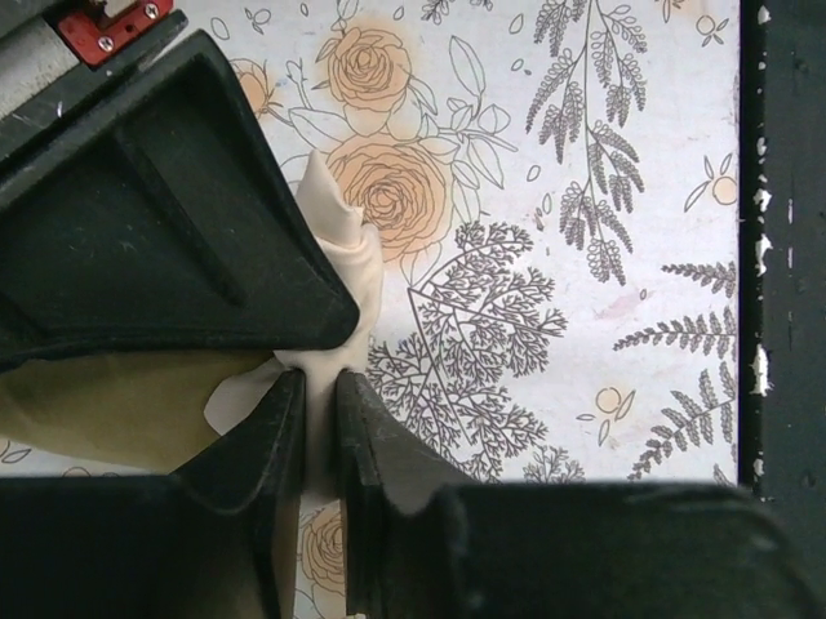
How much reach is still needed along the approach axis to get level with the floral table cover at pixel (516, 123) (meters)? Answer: 0.073
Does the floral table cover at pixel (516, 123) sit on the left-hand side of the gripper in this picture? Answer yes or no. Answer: no
